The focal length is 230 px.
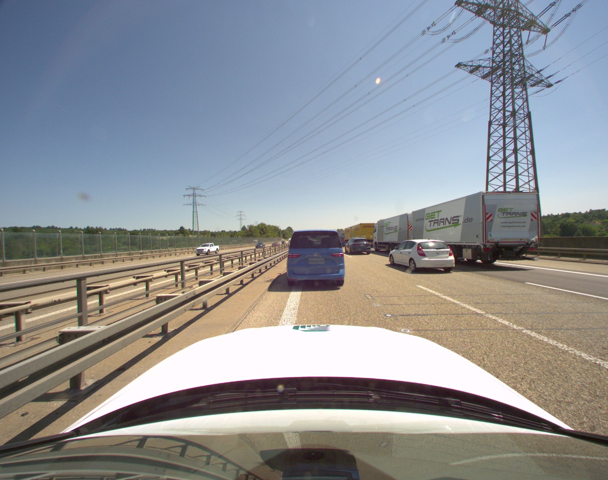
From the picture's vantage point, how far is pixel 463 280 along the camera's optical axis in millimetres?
8083

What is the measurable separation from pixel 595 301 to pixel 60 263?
32.4 meters

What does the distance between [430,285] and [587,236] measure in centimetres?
1472

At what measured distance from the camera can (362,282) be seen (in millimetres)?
8076

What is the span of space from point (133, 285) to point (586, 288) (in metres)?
12.6

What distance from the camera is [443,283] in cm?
757

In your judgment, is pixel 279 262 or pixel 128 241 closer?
pixel 279 262

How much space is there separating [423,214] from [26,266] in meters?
30.6

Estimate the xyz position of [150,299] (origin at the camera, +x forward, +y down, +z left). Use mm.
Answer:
(6028, 1581, 4191)

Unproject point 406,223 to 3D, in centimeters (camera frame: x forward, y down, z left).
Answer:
(1876, -128, -812)

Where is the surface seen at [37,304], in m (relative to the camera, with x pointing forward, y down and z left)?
(3.62, 1.04, 4.32)

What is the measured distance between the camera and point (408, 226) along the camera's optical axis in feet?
62.0

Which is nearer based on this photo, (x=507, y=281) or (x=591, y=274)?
(x=507, y=281)

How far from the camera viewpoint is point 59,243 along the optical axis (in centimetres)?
2164

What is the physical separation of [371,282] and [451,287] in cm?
240

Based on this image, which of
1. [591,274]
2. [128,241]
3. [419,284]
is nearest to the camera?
[419,284]

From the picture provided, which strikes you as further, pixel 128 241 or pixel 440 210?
pixel 128 241

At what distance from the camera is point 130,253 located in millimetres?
29748

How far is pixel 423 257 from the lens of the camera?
9.84 meters

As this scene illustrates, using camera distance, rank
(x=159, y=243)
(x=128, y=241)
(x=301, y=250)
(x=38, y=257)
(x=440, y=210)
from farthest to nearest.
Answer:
(x=159, y=243) > (x=128, y=241) > (x=38, y=257) > (x=440, y=210) > (x=301, y=250)

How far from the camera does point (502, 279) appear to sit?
8.16 meters

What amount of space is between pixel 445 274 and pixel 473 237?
341cm

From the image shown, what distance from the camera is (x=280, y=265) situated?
1312 cm
